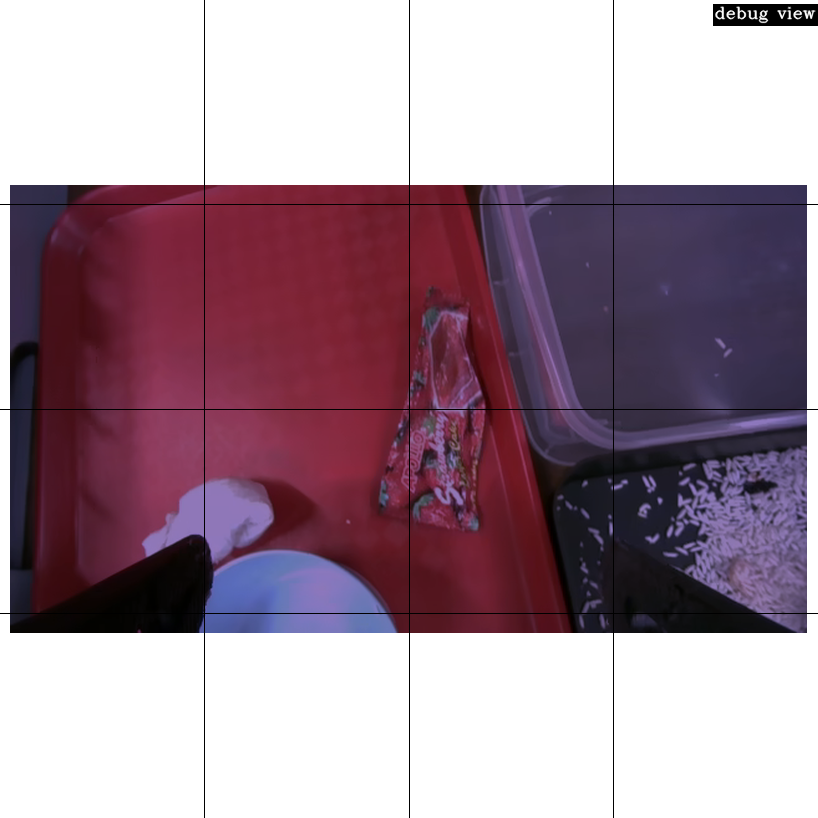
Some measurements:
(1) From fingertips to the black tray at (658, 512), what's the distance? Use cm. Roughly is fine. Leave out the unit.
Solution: 18
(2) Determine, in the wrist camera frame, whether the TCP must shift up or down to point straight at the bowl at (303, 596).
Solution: down
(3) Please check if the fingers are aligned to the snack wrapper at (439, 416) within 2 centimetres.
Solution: Nope
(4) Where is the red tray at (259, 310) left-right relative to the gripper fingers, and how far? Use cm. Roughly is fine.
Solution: left by 10
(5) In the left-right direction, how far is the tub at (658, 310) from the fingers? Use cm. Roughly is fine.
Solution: right by 14
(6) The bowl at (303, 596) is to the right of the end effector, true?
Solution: Nope
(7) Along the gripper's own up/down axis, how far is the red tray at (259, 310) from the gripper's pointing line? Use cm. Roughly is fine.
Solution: up by 2
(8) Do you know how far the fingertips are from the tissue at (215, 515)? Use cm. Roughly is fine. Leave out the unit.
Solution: 15
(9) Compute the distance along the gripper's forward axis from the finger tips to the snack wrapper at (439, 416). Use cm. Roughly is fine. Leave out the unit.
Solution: 14
